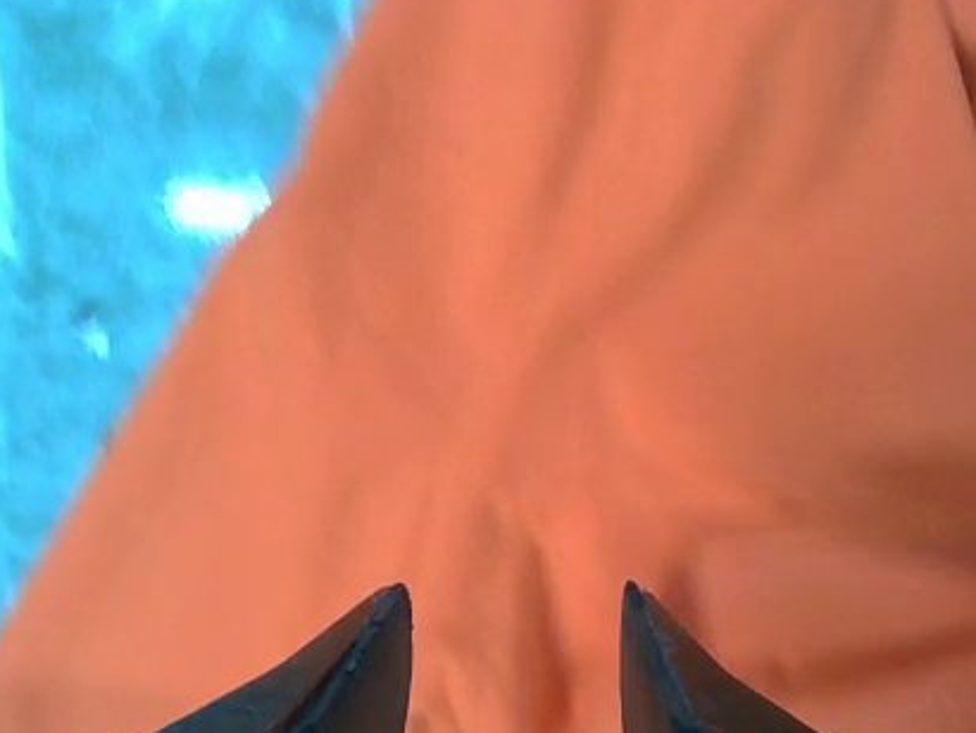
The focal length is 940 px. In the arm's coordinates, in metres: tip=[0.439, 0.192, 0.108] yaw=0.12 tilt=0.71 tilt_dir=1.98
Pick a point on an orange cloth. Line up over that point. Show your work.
Orange cloth: pixel (815, 284)
Spot straight below the gripper: (617, 494)
Error right in the image ≈ 0.047 m
Error up in the image ≈ 0.052 m
Image right, in the arm's axes = (cos(yaw), sin(yaw)) = (cos(0.12), sin(0.12)) = (0.993, 0.120)
Image up, in the arm's axes = (-sin(yaw), cos(yaw)) = (-0.120, 0.993)
Move = error right × image right + error up × image up = 0.047 × (0.993, 0.120) + 0.052 × (-0.120, 0.993) = (0.040, 0.057) m
Goal = tip + move = (0.439, 0.192) + (0.040, 0.057) = (0.479, 0.249) m
Length of the move = √(0.040² + 0.057²) = 0.070 m
Already lined up (within 0.02 m)? 0.070 ≥ 0.02, so no
